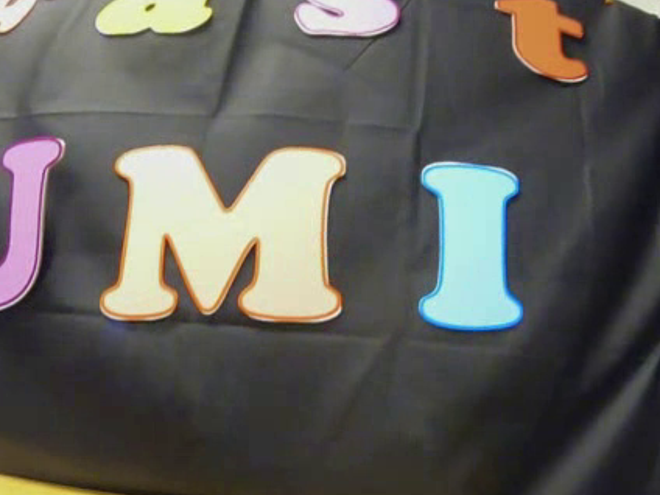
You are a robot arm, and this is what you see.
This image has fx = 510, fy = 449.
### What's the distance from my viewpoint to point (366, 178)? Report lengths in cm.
~82.2 cm

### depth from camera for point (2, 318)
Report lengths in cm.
~72.2 cm

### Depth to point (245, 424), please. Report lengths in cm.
~72.8 cm

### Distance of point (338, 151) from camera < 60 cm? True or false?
false

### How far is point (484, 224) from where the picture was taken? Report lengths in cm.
~81.3 cm

